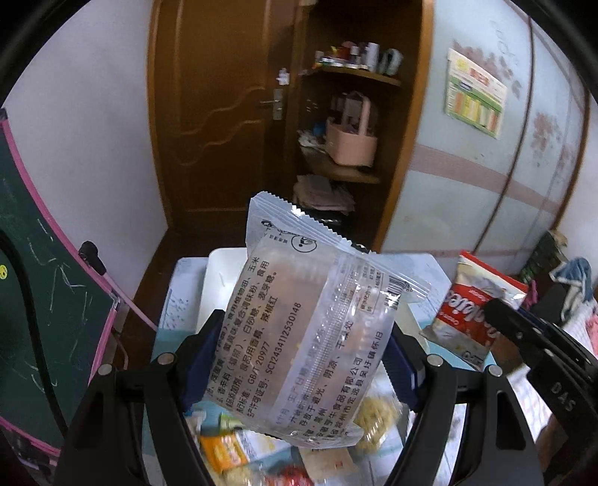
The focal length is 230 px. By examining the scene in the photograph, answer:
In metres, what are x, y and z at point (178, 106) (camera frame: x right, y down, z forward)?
(-0.704, -0.875, 1.025)

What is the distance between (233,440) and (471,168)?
123.2cm

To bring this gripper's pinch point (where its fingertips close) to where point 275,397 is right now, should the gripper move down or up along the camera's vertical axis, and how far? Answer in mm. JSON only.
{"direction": "down", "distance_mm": 21}

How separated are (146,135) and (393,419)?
63.91 inches

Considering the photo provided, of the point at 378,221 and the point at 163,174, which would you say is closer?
the point at 378,221

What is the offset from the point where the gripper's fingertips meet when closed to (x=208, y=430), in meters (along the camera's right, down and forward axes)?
(-0.124, 0.213, 0.102)

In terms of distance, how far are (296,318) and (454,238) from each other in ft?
4.35

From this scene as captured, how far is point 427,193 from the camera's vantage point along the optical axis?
2.840 feet

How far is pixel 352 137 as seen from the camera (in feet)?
2.75

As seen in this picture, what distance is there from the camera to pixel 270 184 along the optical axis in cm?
146.1

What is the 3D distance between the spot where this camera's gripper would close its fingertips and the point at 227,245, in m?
1.52

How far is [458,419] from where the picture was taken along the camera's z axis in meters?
0.20

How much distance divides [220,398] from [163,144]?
1552 mm

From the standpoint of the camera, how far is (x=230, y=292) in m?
0.43

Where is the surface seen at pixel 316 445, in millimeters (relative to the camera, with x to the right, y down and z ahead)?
(8, 81, 72)

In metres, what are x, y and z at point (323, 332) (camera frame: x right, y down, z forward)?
(0.010, 0.030, 0.084)

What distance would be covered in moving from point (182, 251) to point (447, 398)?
1661 millimetres

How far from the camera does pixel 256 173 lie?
1.40 meters

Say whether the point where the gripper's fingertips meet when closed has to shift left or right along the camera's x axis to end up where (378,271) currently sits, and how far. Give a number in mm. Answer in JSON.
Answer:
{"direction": "right", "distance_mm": 37}

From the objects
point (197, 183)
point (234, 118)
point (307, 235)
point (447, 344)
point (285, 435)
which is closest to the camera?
point (285, 435)

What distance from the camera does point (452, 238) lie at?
42.03 inches

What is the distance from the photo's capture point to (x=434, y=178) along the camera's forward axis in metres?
0.82

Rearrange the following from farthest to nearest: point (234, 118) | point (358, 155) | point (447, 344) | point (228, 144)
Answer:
point (228, 144)
point (234, 118)
point (358, 155)
point (447, 344)

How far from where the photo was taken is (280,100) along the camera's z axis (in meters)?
1.09

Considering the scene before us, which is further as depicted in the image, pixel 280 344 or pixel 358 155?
pixel 358 155

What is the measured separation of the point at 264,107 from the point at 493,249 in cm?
179.0

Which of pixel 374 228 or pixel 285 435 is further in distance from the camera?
pixel 374 228
